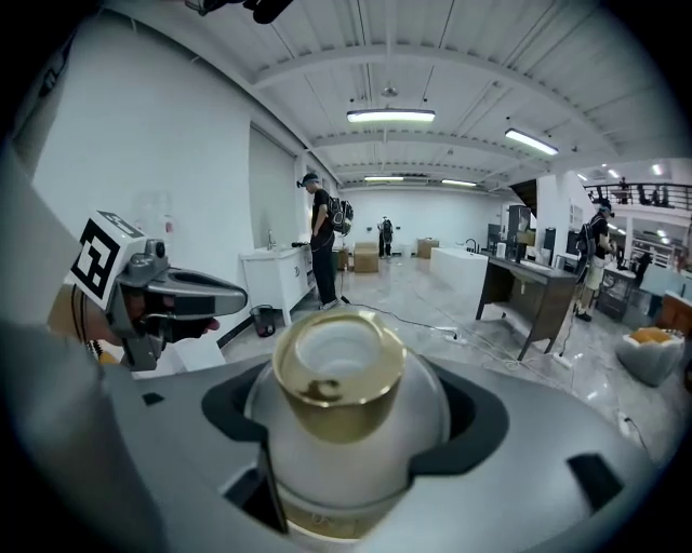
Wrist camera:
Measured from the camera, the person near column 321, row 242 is 182.4 centimetres away.
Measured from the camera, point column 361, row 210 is 564.3 centimetres away.
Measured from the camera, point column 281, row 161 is 244.9 centimetres away.
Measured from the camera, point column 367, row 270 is 398.0 centimetres away.
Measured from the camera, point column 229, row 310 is 15.3 centimetres away.
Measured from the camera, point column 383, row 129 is 249.0 centimetres away.
